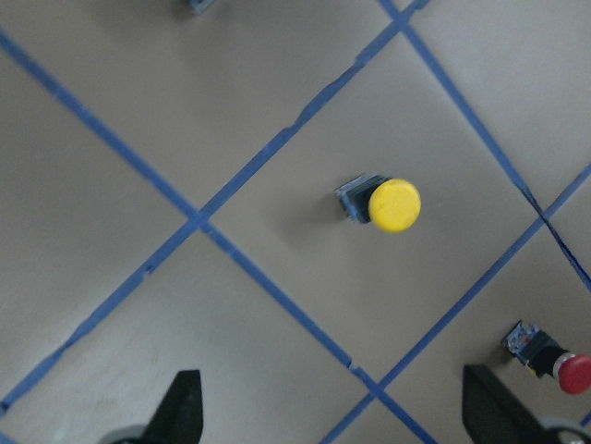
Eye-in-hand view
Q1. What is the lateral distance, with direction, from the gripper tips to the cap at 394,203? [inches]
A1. 2.2 inches right

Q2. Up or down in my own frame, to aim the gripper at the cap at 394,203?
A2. up

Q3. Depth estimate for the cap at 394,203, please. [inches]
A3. 11.6 inches

